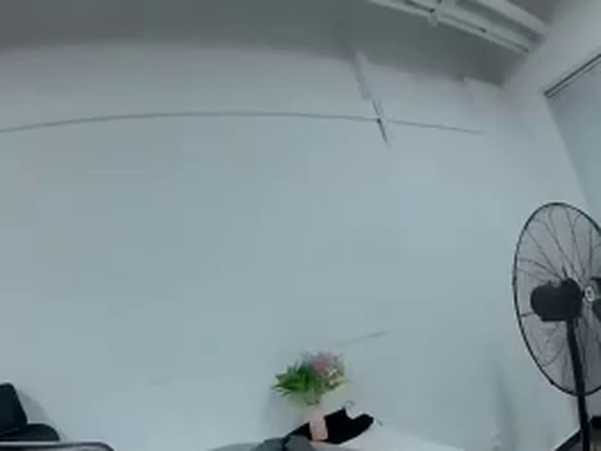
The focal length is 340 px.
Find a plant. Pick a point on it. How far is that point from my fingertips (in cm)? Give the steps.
Where the fingertips would meet: pixel (268, 431), depth ≈ 10.7 cm
Plant: pixel (315, 374), depth ≈ 113.5 cm
Forward = object depth − fingertip depth = 113.5 − 10.7 = 102.8 cm
Right of the fingertips ≈ 9.2 cm
Down from the fingertips ≈ 30.2 cm
Distance = √(forward² + right² + down²) = √(102.8² + 9.2² + 30.2²) = 107.5 cm
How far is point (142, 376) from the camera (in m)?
1.07
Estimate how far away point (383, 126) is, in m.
1.69
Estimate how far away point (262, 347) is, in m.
1.23
